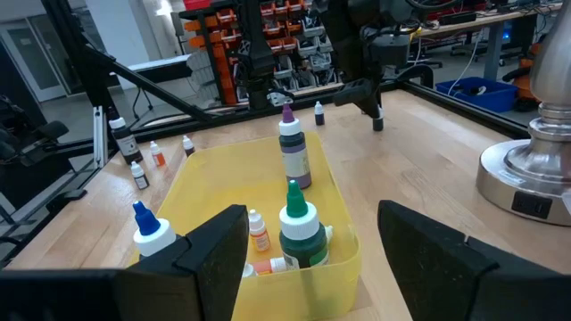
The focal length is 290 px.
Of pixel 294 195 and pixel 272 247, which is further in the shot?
pixel 272 247

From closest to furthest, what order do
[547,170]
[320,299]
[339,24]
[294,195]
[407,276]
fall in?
[407,276]
[294,195]
[320,299]
[547,170]
[339,24]

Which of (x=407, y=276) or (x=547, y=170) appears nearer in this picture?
(x=407, y=276)

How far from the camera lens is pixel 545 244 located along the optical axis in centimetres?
25.7

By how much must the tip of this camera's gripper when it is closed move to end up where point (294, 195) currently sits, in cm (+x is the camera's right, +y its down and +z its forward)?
(-0.5, 0.4, 8.6)

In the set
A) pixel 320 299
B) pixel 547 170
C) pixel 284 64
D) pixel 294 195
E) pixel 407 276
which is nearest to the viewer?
pixel 407 276

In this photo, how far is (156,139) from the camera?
707 mm

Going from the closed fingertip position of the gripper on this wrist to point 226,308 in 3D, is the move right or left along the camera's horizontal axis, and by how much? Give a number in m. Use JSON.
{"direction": "left", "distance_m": 0.027}

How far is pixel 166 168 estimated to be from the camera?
54.6 centimetres

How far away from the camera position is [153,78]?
3.500 meters

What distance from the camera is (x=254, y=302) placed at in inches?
8.45

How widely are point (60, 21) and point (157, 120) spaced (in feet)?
0.974

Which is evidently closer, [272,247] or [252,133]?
[272,247]

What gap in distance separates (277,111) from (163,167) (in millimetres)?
300

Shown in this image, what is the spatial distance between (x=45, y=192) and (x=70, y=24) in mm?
2317

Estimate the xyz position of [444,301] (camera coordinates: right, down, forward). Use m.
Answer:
(0.038, 0.033, 0.069)

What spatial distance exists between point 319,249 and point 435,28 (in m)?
2.300

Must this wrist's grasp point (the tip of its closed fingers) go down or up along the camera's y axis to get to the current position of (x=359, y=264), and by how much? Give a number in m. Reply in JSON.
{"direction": "down", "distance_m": 0.054}

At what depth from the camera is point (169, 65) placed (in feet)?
11.333

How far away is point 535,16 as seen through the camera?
2651 millimetres

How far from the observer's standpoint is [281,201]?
1.276 ft

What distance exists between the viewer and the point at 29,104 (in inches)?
88.67

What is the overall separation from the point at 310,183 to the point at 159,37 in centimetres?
441.0

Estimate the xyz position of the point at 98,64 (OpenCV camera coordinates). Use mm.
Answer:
(-406, -212, 619)

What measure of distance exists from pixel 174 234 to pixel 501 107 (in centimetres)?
254.4

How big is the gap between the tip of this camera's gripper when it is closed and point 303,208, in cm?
9.0

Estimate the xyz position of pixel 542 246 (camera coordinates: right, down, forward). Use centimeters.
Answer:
(22.9, 7.5, 25.6)
